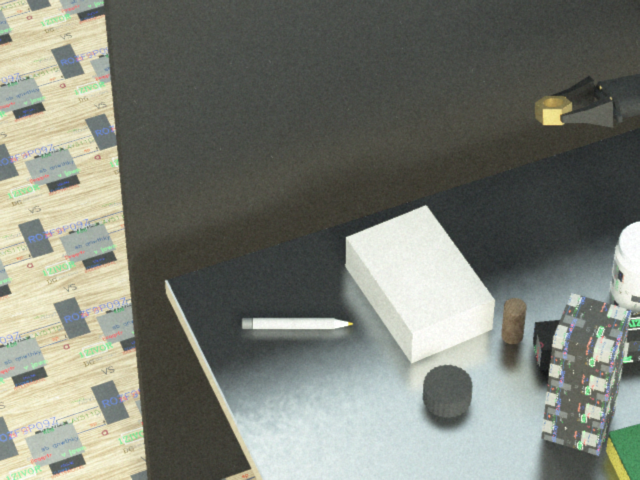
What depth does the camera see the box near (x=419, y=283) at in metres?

3.03 m.

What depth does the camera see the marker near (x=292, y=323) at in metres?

3.05 m.

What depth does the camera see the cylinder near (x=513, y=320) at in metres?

3.01 m.

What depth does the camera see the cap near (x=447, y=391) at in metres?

2.97 m.

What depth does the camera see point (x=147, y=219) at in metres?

3.19 m.

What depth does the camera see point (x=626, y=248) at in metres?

3.00 m.

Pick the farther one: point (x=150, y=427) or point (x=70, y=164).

Point (x=70, y=164).

